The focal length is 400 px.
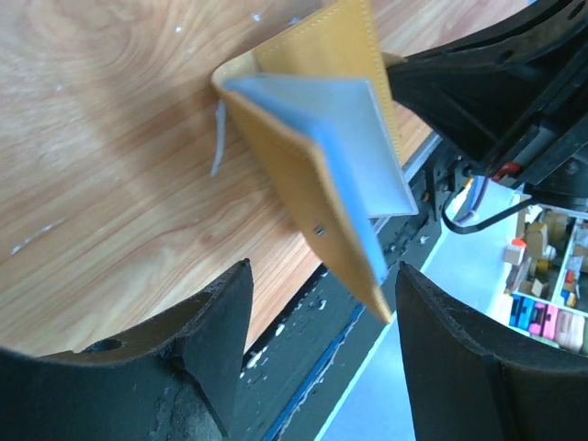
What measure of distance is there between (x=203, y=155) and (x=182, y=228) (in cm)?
3.1

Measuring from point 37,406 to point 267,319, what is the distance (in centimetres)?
18.7

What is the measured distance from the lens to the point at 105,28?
0.427ft

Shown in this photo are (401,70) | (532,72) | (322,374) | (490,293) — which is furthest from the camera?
(490,293)

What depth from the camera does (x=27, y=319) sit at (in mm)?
132

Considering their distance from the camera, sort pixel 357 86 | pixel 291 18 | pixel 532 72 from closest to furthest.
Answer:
pixel 357 86 → pixel 532 72 → pixel 291 18

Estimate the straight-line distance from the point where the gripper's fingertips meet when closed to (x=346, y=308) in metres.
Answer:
0.16

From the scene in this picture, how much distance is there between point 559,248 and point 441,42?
485.0 cm

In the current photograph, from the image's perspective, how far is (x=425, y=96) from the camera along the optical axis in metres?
0.22

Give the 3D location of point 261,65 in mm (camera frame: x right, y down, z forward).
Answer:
(-13, -66, 170)

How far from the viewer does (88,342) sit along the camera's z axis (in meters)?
0.15

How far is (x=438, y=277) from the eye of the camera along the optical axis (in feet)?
1.48

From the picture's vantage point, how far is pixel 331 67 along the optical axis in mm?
186

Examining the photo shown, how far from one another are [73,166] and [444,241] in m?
0.39

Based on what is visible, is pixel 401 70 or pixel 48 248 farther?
pixel 401 70

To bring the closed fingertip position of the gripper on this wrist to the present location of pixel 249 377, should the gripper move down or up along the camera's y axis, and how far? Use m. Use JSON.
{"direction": "down", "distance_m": 0.069}

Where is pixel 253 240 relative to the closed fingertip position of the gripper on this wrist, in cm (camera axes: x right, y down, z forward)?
(-3.2, -0.9, 5.4)

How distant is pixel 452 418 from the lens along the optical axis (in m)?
0.08

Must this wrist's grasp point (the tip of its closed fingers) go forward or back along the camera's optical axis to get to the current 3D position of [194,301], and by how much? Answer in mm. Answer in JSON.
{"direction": "back", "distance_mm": 45}

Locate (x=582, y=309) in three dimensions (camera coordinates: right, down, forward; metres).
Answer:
(3.026, 0.930, 3.868)

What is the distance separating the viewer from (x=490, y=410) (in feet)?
0.20

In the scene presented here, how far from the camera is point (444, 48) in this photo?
20.6cm

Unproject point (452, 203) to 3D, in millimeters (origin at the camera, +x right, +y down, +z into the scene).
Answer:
(176, -19, 427)

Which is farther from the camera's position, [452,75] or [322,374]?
[322,374]

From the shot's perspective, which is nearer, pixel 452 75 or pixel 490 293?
pixel 452 75

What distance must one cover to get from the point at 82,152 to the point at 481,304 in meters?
0.73

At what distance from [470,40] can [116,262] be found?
0.19 m
